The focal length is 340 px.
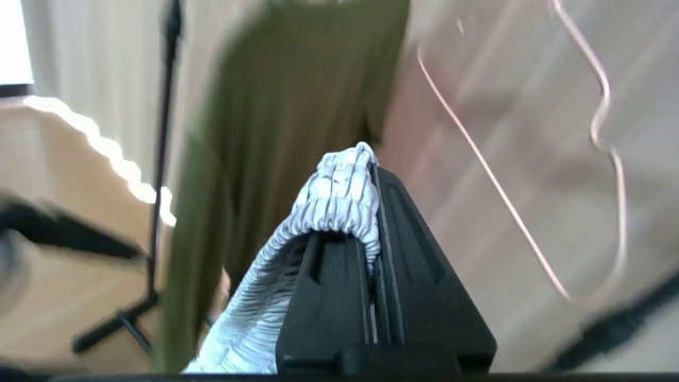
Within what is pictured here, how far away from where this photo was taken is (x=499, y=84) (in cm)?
49.0

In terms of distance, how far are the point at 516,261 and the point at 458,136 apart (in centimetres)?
24.7

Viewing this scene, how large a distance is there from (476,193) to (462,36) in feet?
0.81

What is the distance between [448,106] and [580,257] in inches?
12.75

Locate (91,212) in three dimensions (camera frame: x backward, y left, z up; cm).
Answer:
(-107.5, 78.4, -6.8)

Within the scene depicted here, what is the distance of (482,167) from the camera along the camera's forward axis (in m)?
0.55

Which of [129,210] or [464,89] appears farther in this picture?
[129,210]

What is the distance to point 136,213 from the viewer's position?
3.693ft

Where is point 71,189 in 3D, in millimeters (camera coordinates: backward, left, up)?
(-1119, 884, 6)

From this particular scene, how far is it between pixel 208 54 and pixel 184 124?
0.24 m

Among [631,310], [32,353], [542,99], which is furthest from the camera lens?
[32,353]

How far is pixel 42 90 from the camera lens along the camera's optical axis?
1.05 meters

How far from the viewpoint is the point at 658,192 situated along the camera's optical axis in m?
0.46

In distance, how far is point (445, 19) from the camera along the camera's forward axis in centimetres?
47.8

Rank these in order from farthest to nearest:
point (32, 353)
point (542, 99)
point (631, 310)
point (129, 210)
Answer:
1. point (129, 210)
2. point (32, 353)
3. point (542, 99)
4. point (631, 310)

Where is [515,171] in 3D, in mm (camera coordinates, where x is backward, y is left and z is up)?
(-532, -275, 31)

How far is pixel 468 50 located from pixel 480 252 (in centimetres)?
34.6

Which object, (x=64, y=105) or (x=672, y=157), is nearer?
(x=672, y=157)

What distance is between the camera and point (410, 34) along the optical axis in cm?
50.9

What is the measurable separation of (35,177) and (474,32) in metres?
1.36

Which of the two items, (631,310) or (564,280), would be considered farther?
(564,280)

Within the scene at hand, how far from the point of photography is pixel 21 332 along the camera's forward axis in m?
0.80

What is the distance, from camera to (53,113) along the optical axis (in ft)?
3.51
